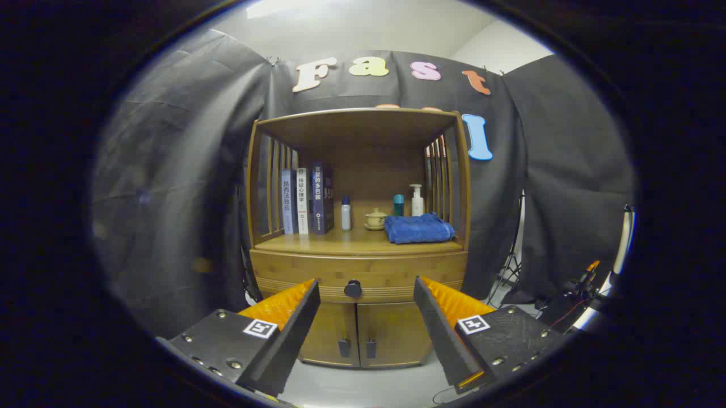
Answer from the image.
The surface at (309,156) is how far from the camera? I'd say 74.5 centimeters.
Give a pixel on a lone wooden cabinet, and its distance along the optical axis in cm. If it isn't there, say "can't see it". (358,238), 54.2 centimeters
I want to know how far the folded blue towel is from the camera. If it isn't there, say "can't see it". Estimated at 46.3 centimeters.
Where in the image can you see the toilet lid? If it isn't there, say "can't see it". can't see it
